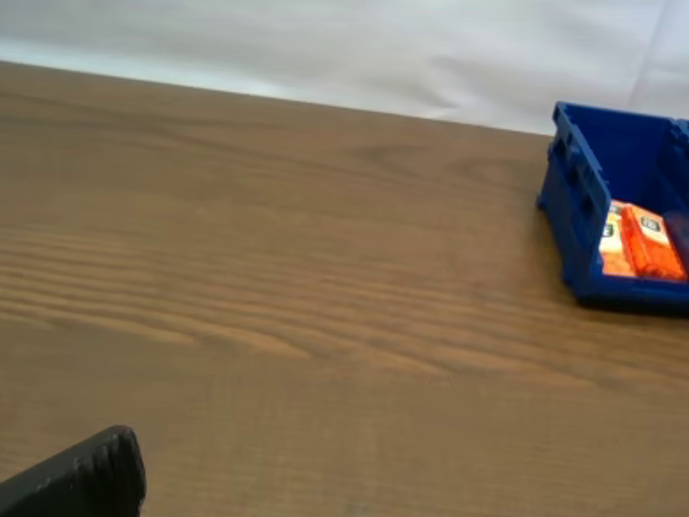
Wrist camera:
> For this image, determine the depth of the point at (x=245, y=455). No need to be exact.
Somewhere near 11 inches.
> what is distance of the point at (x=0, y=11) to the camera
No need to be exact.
The point at (x=0, y=11) sits about 23 inches away.
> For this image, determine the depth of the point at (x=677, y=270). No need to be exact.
Roughly 14 inches from the viewpoint.
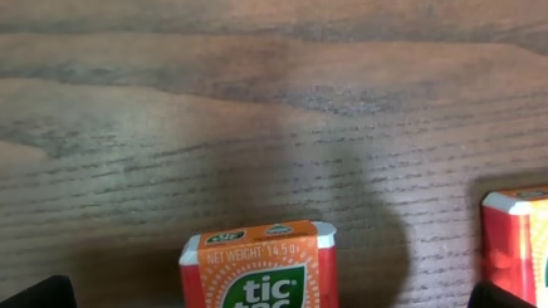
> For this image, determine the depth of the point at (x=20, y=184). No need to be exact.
Somewhere near 4 inches.
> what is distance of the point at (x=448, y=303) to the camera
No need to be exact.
The point at (x=448, y=303) sits about 5 inches away.
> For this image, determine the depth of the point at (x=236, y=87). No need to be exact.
Roughly 4 inches from the viewpoint.
